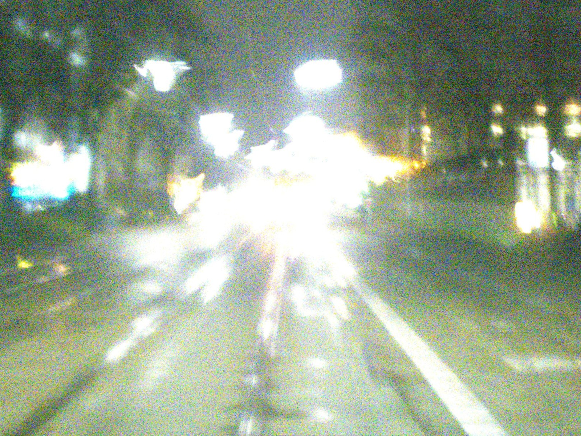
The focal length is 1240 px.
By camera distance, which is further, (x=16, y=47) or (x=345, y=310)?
(x=16, y=47)

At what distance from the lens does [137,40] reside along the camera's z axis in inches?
1807

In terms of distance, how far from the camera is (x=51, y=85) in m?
44.7

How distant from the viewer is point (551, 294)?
20007 mm

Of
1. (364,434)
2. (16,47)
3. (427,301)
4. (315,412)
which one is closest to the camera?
(364,434)

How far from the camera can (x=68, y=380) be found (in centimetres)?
1048

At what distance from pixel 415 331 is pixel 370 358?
2413 mm

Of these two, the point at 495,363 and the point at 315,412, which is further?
the point at 495,363

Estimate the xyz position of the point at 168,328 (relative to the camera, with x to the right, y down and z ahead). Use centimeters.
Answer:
(-144, 130, 1477)

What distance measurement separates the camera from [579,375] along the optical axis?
10972 millimetres

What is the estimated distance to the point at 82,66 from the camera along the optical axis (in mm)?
45814

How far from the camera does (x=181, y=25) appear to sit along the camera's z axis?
54778mm

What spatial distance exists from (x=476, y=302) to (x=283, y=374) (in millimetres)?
8630

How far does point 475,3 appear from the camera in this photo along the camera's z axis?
4934cm

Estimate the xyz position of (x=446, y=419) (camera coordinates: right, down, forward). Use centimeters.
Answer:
(108, 140, 866)

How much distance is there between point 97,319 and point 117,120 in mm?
51871

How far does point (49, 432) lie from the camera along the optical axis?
8303 mm

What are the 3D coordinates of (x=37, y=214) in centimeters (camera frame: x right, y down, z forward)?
(-892, -12, 4403)

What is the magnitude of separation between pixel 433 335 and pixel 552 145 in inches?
1025

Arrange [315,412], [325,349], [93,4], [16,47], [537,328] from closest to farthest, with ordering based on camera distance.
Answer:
1. [315,412]
2. [325,349]
3. [537,328]
4. [16,47]
5. [93,4]

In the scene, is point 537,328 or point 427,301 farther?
point 427,301

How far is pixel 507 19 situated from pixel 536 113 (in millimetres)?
12477

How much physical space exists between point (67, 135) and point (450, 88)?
17033mm
